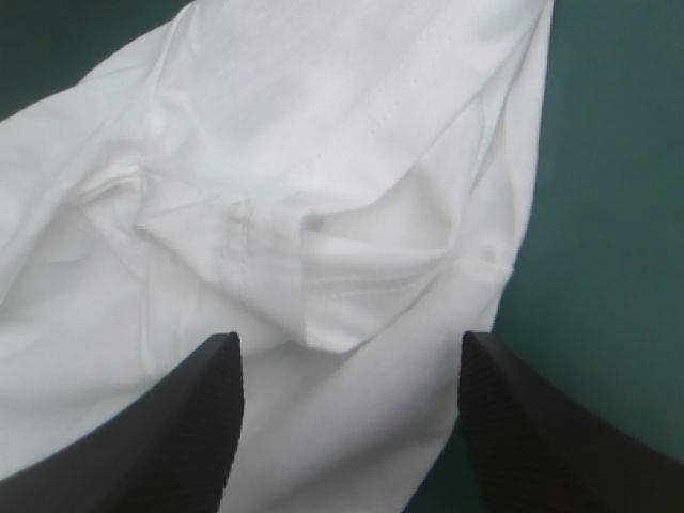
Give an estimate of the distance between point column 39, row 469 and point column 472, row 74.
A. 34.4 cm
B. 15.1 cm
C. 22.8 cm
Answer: B. 15.1 cm
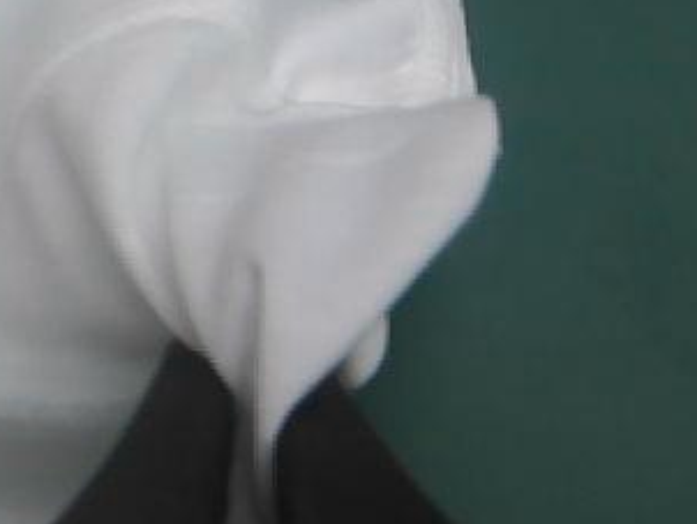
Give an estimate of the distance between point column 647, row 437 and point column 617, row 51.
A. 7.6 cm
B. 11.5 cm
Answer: A. 7.6 cm
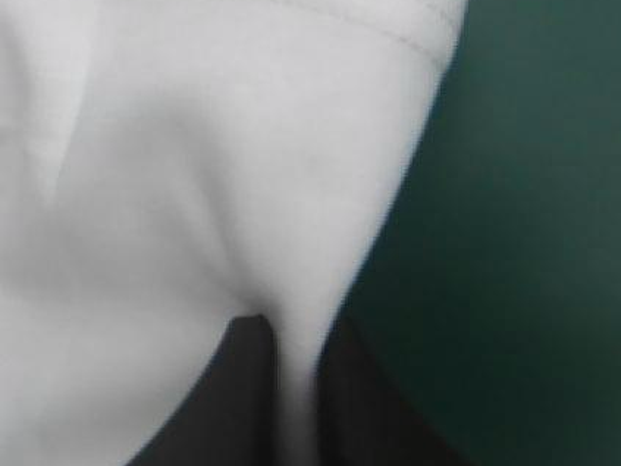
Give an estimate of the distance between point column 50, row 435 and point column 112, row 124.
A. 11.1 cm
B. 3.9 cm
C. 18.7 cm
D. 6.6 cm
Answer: D. 6.6 cm
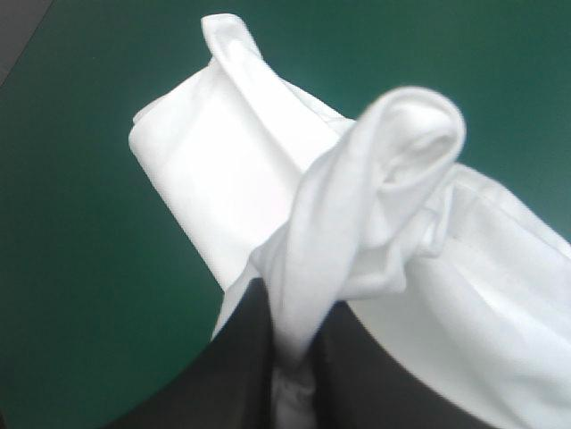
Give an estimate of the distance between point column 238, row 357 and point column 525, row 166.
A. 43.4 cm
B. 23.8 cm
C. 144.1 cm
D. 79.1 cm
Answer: B. 23.8 cm
